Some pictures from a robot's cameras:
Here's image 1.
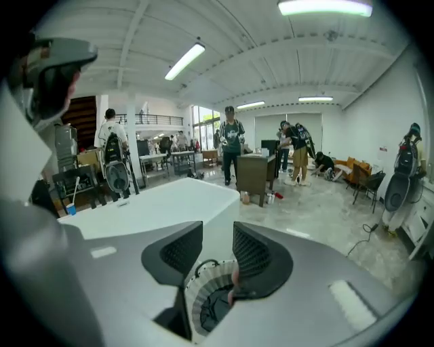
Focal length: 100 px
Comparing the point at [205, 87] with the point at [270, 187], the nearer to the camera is the point at [270, 187].
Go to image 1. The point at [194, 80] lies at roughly 2.24 m from the camera.
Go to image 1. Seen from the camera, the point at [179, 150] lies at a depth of 4.05 m.
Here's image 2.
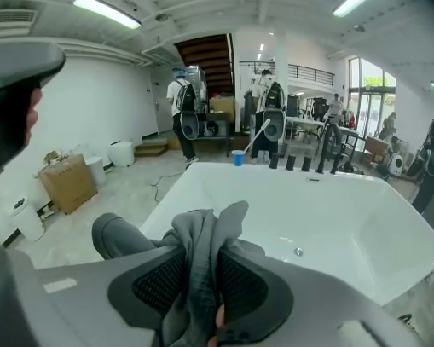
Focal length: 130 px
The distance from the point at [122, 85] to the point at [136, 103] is 0.64 m.
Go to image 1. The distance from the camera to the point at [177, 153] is 3.14 m.
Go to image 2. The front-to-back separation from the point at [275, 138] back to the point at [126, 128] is 0.86 m.
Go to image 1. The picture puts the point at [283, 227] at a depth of 1.04 m.
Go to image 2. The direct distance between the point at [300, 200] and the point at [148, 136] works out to 4.15 m.
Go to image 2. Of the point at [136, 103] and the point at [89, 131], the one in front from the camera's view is the point at [89, 131].
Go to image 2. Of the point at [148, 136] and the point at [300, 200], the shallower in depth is the point at [300, 200].
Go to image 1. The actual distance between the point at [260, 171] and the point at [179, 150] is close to 3.60 m.
